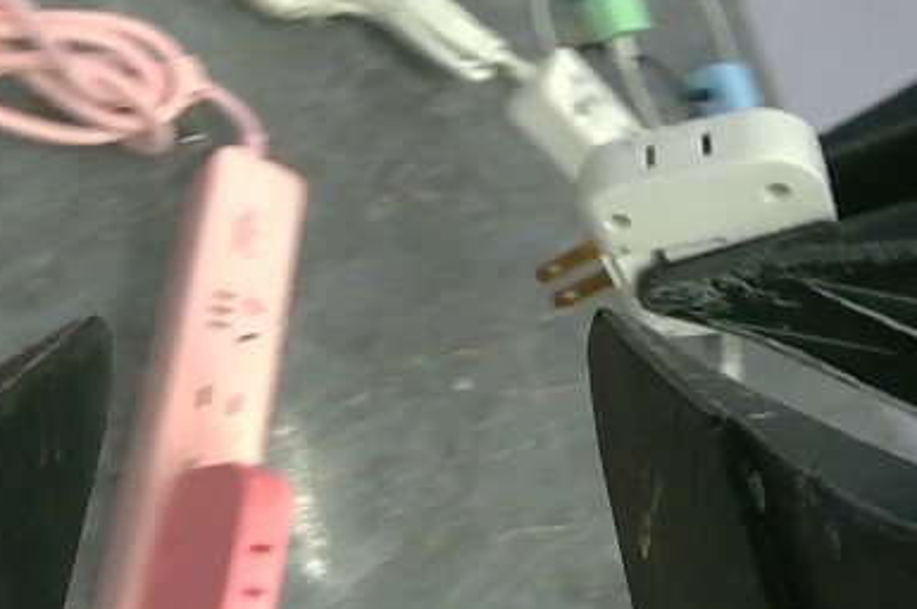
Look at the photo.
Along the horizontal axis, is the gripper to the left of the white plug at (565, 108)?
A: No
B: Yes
B
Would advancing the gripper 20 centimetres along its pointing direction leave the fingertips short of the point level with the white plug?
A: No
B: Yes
B
